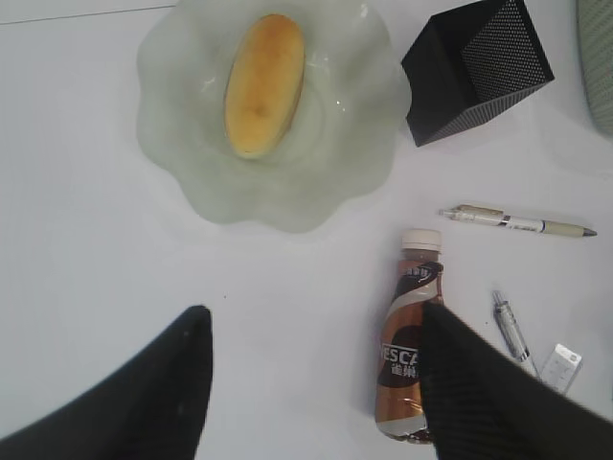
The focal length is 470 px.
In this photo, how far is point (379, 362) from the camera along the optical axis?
0.382 metres

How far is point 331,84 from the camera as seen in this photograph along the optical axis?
1.404 feet

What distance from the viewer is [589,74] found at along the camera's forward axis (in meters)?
0.443

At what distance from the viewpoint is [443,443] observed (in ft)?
0.334

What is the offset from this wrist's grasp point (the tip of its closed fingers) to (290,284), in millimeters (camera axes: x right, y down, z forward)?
(-16, 29, 292)

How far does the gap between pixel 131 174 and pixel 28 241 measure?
0.099 meters

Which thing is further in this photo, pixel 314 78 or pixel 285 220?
pixel 314 78

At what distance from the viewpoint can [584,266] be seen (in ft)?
1.437

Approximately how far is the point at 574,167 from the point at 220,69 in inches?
13.34

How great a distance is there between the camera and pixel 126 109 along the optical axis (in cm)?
41.5

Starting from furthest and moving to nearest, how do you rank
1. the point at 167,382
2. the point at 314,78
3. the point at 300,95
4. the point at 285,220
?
1. the point at 314,78
2. the point at 300,95
3. the point at 285,220
4. the point at 167,382

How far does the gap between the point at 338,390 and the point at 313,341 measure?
0.151ft

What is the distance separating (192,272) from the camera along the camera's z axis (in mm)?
405

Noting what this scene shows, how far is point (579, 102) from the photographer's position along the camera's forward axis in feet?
1.491

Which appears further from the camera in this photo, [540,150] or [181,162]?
[540,150]

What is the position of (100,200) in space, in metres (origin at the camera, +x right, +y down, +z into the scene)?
(-0.177, -0.012, 0.405)

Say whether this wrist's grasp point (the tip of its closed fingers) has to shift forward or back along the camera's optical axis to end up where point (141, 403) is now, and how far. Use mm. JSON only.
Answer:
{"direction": "back", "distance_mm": 45}

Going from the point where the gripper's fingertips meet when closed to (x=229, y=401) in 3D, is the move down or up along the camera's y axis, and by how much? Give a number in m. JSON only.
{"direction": "down", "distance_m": 0.124}

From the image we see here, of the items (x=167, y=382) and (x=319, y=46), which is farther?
(x=319, y=46)

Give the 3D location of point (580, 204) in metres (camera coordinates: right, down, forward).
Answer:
(0.256, -0.009, 0.444)

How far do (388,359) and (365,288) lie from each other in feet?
0.224

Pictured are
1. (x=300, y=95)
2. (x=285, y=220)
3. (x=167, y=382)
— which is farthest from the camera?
(x=300, y=95)

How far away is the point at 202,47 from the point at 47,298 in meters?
0.245

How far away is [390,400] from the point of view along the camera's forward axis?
0.364 meters

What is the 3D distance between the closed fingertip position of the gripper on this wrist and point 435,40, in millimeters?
282

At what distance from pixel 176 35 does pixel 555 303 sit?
40.0cm

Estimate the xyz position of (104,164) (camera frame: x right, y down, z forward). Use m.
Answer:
(-0.174, -0.043, 0.409)
